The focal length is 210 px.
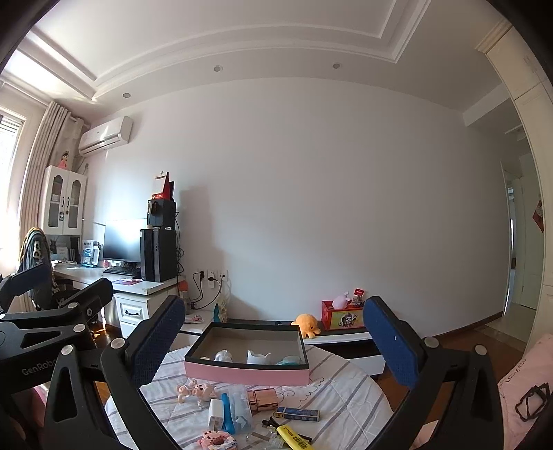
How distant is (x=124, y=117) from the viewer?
1.577 m

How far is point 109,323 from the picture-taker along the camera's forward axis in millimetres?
1699

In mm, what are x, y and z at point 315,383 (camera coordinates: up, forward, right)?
(-326, 390, 96)

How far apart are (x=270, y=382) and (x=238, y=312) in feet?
4.129

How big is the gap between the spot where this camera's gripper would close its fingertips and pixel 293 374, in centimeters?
37.0

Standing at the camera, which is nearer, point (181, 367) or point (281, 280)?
point (181, 367)

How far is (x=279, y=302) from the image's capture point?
62.35 inches

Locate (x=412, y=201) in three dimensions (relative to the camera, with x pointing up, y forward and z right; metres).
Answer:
(0.315, 1.578, 1.238)

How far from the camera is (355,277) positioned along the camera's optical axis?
61.95 inches

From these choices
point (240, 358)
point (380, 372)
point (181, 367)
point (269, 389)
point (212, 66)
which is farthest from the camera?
point (212, 66)

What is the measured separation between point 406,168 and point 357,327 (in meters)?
1.432

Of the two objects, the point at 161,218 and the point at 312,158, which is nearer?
the point at 161,218

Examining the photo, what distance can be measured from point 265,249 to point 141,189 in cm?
129.0

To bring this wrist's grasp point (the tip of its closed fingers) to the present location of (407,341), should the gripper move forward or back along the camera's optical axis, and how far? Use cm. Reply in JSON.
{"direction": "back", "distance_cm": 6.3}

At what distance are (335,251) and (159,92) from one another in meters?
2.393

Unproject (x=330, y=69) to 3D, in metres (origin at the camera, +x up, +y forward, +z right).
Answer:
(1.569, 1.480, 0.538)

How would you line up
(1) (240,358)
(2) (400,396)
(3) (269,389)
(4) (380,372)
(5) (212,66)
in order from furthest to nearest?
(5) (212,66)
(4) (380,372)
(2) (400,396)
(1) (240,358)
(3) (269,389)

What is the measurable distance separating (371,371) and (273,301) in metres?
0.926

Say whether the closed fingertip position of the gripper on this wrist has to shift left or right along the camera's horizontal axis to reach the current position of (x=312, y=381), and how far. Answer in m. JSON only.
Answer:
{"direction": "right", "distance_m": 0.091}

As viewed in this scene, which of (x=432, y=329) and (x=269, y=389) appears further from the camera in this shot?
(x=432, y=329)

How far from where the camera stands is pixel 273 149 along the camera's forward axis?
1646 mm

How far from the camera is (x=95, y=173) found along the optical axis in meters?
1.742

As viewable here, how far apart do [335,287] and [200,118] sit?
6.244 ft

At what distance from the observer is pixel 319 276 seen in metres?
1.583

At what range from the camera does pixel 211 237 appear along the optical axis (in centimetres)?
162.6

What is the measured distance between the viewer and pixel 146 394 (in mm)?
288

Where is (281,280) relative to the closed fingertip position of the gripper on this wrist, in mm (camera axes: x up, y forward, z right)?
(-293, 1462, 68)
